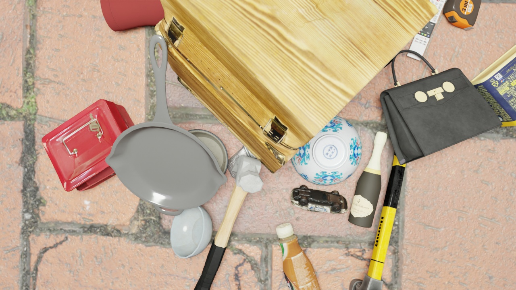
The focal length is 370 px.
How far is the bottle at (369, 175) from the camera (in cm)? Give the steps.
Opposite edges: (381, 131), (358, 226)
True size ~ 18.8 cm
Apparent size = sqrt((381 - 358)**2 + (226 - 131)**2) = 98 px
Distance from the camera = focal length * true size / apparent size = 370 * 18.8 / 98 = 71.0 cm
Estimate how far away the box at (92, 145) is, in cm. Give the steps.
Opposite edges: (54, 168), (132, 121)
True size ~ 17.9 cm
Apparent size = sqrt((132 - 54)**2 + (168 - 121)**2) = 91 px
Distance from the camera = focal length * true size / apparent size = 370 * 17.9 / 91 = 72.8 cm
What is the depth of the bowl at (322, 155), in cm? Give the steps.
Opposite edges: (302, 177), (356, 130)
True size ~ 13.6 cm
Apparent size = sqrt((356 - 302)**2 + (177 - 130)**2) = 72 px
Distance from the camera = focal length * true size / apparent size = 370 * 13.6 / 72 = 69.9 cm
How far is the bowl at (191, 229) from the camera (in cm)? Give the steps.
Opposite edges: (190, 208), (190, 257)
True size ~ 9.6 cm
Apparent size = 257 - 208 = 49 px
Distance from the camera = focal length * true size / apparent size = 370 * 9.6 / 49 = 72.5 cm
